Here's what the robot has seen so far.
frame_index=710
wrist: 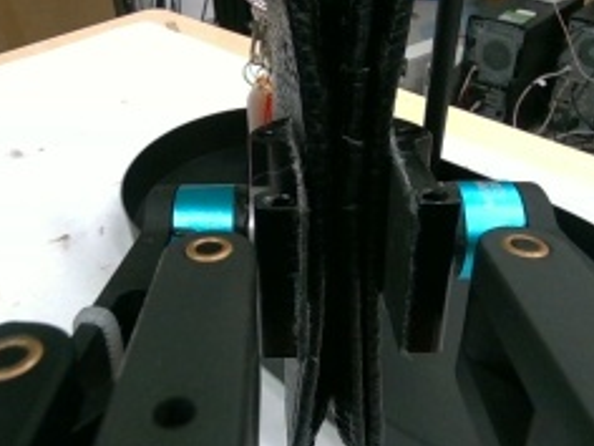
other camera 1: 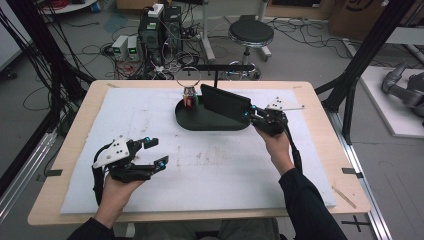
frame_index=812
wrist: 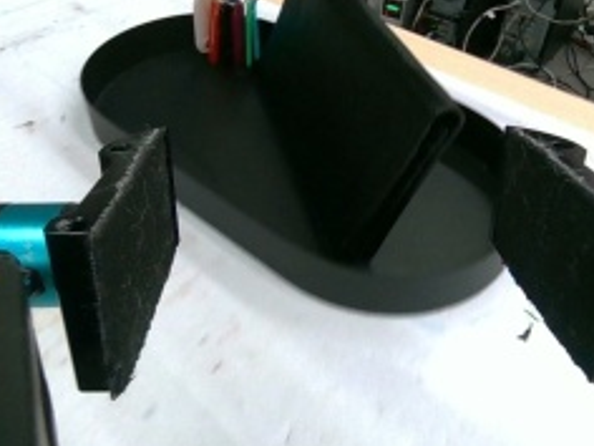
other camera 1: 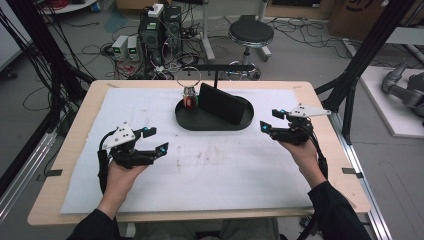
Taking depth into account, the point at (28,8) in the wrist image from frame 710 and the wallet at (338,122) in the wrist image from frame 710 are 193cm apart.
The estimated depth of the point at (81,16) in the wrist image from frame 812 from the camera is 47cm.
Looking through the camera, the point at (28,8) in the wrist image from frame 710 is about 169cm away.
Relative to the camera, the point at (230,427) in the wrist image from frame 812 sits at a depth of 22cm.
